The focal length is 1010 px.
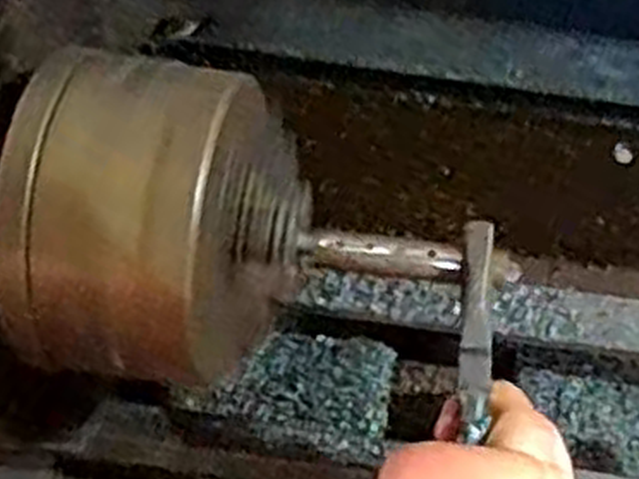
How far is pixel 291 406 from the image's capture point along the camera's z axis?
0.543 m

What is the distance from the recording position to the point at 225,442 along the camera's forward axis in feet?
1.630

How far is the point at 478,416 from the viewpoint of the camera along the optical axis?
0.372 m

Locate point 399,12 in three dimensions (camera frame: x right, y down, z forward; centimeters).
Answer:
(6.2, -16.8, 76.5)

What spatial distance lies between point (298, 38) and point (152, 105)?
44.4 cm

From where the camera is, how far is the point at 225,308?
1.200ft

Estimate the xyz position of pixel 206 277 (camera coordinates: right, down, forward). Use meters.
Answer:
(-0.038, 0.014, 0.353)

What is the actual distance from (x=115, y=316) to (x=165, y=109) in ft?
0.245

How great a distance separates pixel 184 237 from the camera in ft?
1.140

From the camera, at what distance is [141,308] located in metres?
0.355

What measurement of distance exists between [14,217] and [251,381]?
0.226m

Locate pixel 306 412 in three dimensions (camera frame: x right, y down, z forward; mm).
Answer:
(-6, 94, 539)

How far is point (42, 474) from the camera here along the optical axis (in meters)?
0.509

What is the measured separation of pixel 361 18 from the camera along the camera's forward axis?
0.773m

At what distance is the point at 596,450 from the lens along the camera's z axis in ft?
1.729
